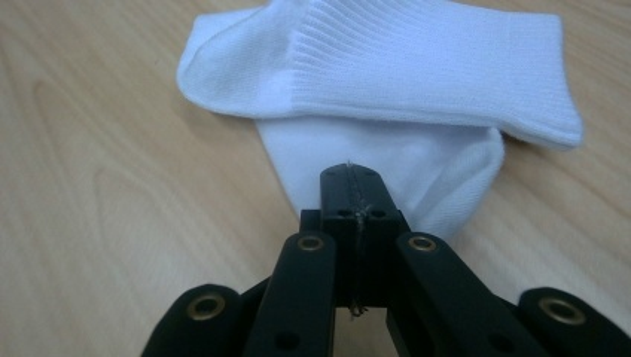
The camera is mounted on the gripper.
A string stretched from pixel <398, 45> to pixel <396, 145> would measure 3.8 centimetres.
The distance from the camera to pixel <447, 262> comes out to 6.7 centimetres.
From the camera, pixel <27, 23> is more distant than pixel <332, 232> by 8.0 centimetres.
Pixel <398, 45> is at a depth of 11.5 centimetres.
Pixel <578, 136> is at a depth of 9.7 centimetres.
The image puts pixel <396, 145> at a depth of 10.5 centimetres.
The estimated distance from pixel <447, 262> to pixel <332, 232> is 2.6 centimetres.
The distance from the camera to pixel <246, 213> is 11.6 centimetres.
